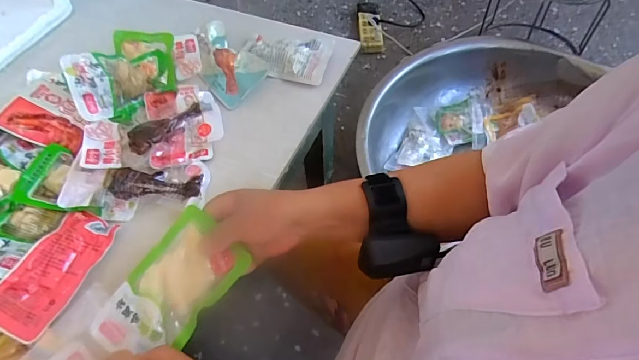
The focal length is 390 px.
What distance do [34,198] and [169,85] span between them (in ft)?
0.722

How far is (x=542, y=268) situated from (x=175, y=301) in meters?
0.293

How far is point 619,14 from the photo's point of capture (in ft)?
4.223

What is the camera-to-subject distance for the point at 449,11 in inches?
53.15

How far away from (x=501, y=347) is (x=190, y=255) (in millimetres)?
268

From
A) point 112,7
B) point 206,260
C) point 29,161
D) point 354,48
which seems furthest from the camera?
point 112,7

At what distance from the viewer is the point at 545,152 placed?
0.876 ft

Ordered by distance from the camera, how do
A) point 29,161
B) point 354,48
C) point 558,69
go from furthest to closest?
point 558,69, point 354,48, point 29,161

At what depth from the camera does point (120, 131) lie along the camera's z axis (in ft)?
1.579

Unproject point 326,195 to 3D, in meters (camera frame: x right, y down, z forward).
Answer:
(0.007, 0.014, 0.352)

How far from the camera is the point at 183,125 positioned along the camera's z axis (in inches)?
19.19

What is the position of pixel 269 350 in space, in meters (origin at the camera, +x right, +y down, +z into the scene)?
(-0.103, 0.350, 0.799)

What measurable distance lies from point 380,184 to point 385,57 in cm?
100.5

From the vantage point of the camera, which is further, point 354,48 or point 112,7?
point 112,7

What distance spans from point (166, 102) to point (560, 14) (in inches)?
52.91

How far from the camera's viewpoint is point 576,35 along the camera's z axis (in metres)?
1.243

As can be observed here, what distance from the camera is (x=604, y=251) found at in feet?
0.585

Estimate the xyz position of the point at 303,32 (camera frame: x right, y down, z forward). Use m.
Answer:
(-0.025, -0.238, 0.629)

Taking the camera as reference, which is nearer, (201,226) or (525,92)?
(201,226)

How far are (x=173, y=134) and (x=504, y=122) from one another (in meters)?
0.840

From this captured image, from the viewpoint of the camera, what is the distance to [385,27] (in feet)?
4.259

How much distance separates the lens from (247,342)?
0.804 m

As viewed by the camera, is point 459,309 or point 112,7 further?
point 112,7
